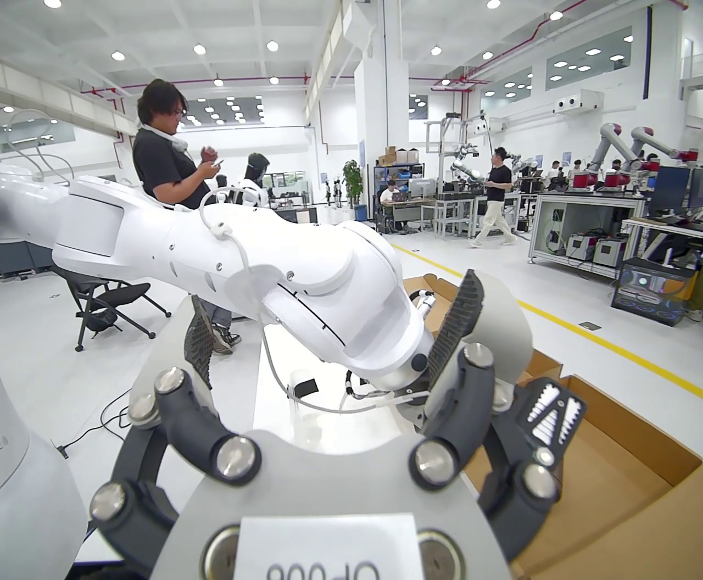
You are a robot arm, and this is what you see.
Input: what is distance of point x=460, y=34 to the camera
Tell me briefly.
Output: The z-distance from the camera to point x=460, y=34 is 4.679 m.
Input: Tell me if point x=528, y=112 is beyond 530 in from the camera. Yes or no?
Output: No
